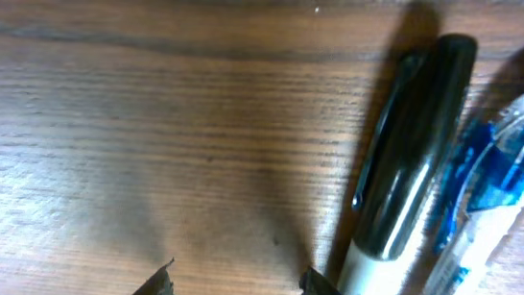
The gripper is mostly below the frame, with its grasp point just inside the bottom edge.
**Can you tell me the distance from the gripper's fingers to the pen at (509, 168)?**
75 millimeters

